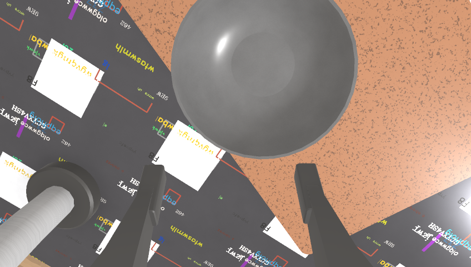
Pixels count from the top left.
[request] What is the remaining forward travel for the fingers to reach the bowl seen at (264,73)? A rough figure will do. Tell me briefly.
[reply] Roughly 21 centimetres ahead of the tips.
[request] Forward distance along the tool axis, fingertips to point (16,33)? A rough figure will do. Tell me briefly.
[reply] Approx. 26 centimetres.
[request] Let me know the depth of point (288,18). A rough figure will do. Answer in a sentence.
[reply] That's 34 centimetres.
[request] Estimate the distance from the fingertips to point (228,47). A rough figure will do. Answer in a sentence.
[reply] It's 23 centimetres.
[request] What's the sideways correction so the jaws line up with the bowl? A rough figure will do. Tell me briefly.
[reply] Around 4 centimetres right.
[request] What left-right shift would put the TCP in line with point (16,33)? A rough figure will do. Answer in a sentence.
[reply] It comes to 25 centimetres left.
